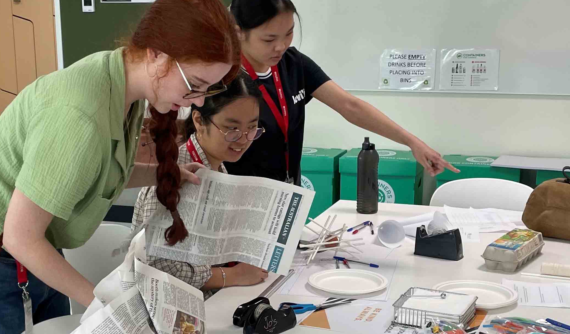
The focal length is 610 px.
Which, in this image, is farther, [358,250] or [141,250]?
[358,250]

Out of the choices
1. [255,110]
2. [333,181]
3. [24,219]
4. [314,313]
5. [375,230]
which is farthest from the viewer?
[333,181]

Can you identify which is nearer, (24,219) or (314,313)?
(24,219)

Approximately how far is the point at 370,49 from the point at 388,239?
222cm

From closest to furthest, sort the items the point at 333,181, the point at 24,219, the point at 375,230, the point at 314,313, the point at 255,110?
the point at 24,219 < the point at 314,313 < the point at 255,110 < the point at 375,230 < the point at 333,181

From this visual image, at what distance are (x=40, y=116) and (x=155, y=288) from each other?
0.37 m

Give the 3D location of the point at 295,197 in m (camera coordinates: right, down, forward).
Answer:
(0.03, 0.08, 1.54)

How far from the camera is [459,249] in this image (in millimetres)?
1877

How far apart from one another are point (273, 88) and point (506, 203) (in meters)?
1.17

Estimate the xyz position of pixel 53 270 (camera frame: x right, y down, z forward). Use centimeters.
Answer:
(-40, 18, 106)

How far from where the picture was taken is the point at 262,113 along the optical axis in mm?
2331

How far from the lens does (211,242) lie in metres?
1.52

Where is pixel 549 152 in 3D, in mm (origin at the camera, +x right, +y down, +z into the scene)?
(1628, -89, 3815)

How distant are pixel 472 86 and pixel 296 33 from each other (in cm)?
117

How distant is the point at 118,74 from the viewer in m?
1.19

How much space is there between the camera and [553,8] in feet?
12.0

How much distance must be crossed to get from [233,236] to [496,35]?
2822 millimetres

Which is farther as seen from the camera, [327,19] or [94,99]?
[327,19]

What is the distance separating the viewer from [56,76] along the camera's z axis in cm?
113

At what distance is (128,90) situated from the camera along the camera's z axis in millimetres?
1235

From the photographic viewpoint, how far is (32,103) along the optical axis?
113 centimetres

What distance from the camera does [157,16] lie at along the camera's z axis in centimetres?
114

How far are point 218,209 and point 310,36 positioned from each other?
2774 millimetres
